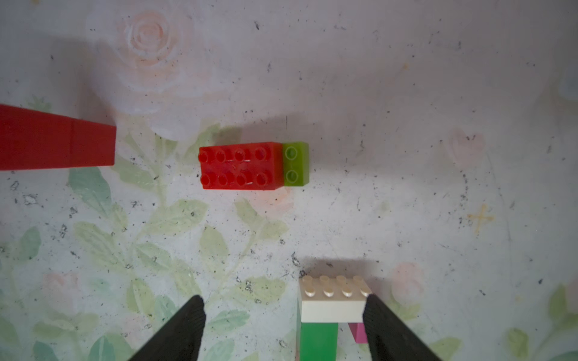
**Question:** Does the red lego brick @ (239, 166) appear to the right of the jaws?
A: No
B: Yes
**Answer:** A: No

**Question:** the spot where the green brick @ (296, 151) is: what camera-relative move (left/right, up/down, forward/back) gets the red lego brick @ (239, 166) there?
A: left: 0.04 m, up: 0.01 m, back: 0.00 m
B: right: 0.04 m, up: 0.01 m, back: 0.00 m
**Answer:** B: right: 0.04 m, up: 0.01 m, back: 0.00 m

